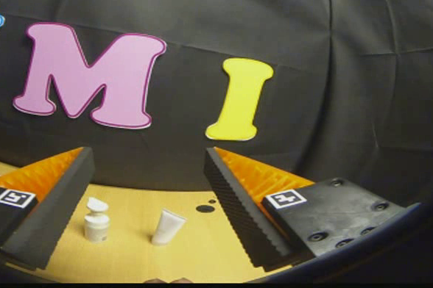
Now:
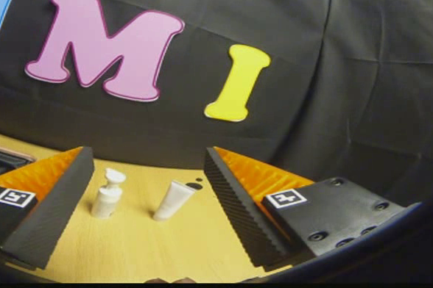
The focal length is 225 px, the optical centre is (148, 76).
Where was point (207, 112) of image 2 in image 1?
[209, 133]
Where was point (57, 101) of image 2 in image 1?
[50, 133]
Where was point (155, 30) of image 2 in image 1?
[135, 54]
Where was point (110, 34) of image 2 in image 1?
[88, 63]
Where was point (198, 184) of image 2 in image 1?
[208, 210]
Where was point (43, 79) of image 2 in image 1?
[31, 113]
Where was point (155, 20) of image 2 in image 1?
[134, 43]
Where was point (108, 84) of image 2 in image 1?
[96, 113]
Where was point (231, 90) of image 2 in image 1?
[233, 108]
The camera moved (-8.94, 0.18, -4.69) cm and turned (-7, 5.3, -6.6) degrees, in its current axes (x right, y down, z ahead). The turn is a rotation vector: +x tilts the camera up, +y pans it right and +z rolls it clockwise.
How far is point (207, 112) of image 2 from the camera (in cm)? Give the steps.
Match in image 1: (209, 133)
Lens distortion: too large to triangulate
Estimated depth ≈ 68.3 cm
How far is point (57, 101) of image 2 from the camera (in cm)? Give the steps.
Match in image 1: (50, 133)
Lens distortion: too large to triangulate
Estimated depth ≈ 59.2 cm
